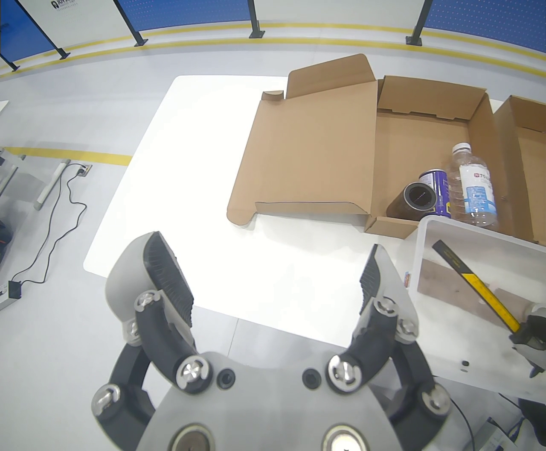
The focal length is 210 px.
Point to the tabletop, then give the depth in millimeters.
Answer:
(192, 171), 475 millimeters

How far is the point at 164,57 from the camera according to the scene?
2.041 meters

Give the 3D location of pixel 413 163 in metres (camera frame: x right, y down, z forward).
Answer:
(0.291, -0.144, 0.401)

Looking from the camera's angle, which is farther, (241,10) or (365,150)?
(241,10)

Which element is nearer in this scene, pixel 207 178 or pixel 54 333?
pixel 207 178

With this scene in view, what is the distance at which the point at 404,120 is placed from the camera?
1.426 feet

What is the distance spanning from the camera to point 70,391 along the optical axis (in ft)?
3.578

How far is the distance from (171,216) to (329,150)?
1.170 ft

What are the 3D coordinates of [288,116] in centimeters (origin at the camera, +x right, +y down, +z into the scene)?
(4.5, -27.1, 46.2)

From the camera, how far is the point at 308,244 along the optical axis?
1.257ft

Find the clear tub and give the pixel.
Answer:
[416, 256]

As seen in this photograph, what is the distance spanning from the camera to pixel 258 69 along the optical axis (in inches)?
69.16

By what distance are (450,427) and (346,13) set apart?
2.716 m

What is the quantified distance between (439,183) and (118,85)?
113.00 inches

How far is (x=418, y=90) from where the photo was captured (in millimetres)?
394

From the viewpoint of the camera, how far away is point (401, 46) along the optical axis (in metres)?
1.635

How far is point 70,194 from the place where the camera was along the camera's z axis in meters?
1.554

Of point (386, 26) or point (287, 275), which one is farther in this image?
point (386, 26)

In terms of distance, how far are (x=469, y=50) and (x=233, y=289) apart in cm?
274.7
